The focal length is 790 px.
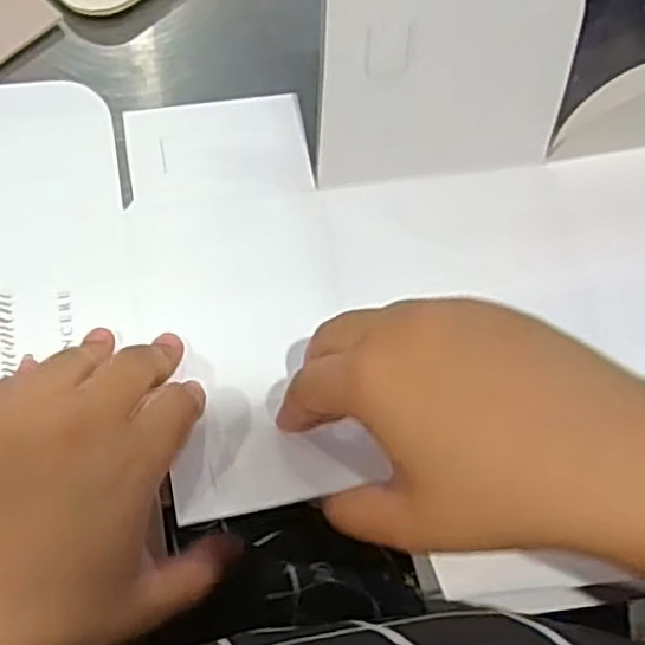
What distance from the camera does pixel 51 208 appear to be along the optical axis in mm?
348

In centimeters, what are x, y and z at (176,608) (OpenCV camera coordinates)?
(-5.2, 10.1, 26.8)

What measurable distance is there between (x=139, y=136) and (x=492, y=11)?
6.27 inches

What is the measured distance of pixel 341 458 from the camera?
0.31m

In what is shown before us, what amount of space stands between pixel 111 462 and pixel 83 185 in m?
0.15

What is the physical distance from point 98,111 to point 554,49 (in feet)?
0.66

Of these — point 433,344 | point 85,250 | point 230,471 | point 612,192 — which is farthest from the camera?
point 612,192

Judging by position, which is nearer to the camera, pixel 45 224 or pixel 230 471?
pixel 230 471

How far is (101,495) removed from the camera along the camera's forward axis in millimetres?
247

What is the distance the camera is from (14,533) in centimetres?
22.8

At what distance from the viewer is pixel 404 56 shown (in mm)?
351

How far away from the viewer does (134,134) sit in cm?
36.8

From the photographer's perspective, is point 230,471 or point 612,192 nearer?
point 230,471

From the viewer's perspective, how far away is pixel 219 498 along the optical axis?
29.0 cm

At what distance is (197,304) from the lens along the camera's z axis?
348 millimetres

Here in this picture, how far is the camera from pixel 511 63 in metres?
0.37

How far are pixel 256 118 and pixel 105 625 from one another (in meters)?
0.24

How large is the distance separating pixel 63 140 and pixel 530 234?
0.22 metres

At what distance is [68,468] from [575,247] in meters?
0.26

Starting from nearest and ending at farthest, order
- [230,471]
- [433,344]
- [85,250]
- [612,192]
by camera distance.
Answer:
[433,344]
[230,471]
[85,250]
[612,192]

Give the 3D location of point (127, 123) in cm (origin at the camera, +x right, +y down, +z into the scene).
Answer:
(-9.4, -9.3, 37.0)

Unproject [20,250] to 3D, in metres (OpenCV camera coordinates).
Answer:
(-0.135, -0.032, 0.338)
